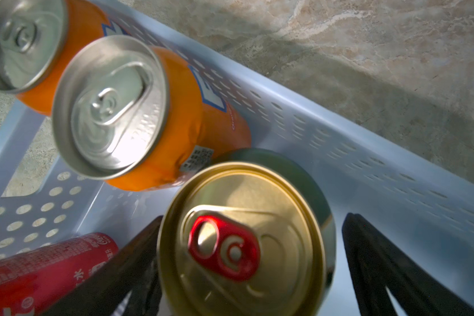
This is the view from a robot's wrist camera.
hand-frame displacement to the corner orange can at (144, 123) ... 0.045 metres to the left, 0.061 metres up and 0.010 metres forward
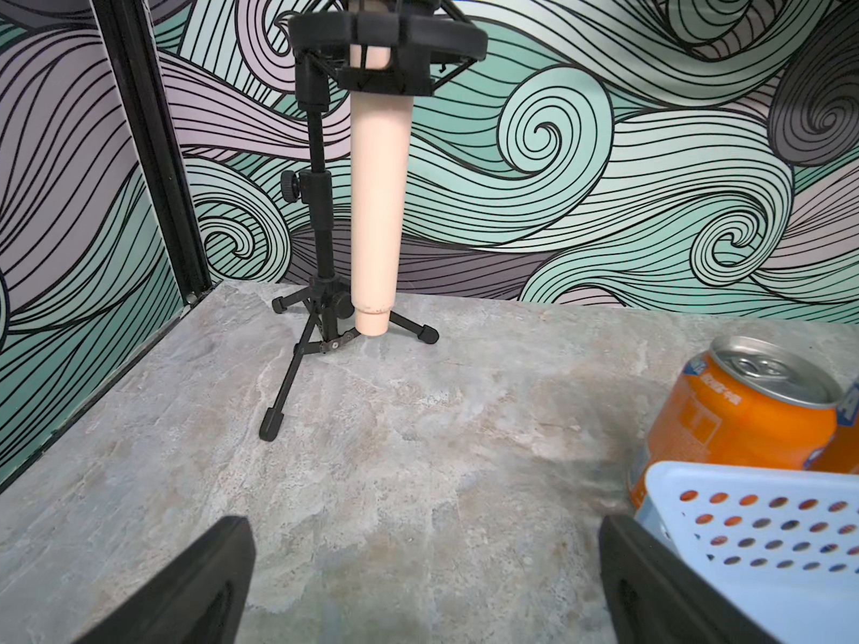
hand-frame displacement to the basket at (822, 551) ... 0.211 metres to the right, 0.096 metres down and 0.057 metres forward
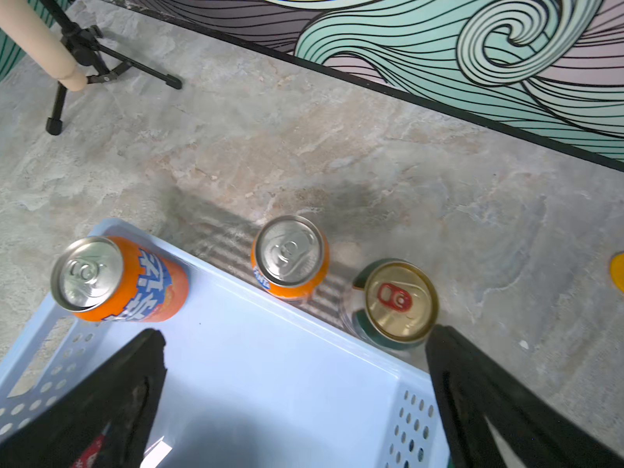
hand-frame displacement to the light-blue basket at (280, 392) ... 0.013 metres to the left, 0.164 metres down and 0.105 metres forward
